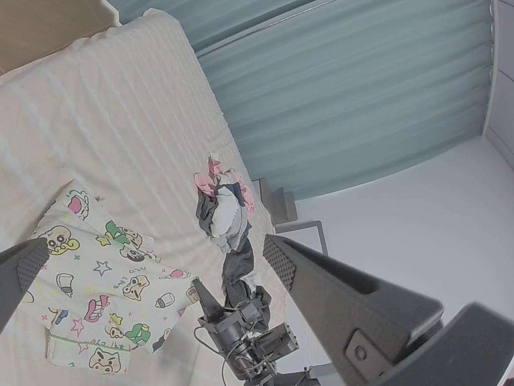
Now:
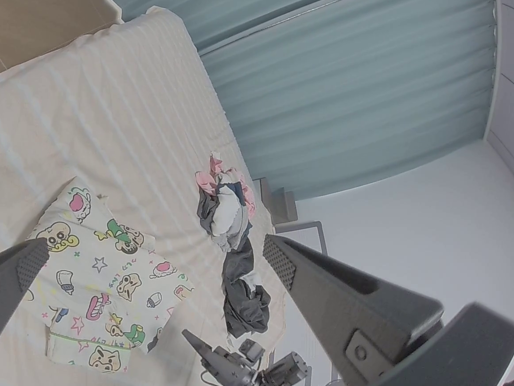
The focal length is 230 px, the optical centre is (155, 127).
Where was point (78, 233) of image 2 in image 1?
[78, 237]
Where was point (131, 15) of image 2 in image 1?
[128, 17]
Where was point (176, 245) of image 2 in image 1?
[175, 247]
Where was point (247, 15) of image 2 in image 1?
[243, 16]
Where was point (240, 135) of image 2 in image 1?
[238, 135]
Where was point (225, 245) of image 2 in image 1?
[224, 246]
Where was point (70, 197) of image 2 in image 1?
[68, 200]
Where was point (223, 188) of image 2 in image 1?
[222, 189]
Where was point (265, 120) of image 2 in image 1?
[263, 121]
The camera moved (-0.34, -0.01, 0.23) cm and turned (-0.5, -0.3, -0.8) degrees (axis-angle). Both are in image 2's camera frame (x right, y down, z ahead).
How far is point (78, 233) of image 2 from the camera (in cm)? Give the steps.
In image 1: (78, 237)
Lens distortion: too large to triangulate
Depth ≈ 28.1 cm
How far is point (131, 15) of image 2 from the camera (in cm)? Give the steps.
In image 1: (128, 17)
Lens distortion: too large to triangulate
Depth ≈ 154.5 cm
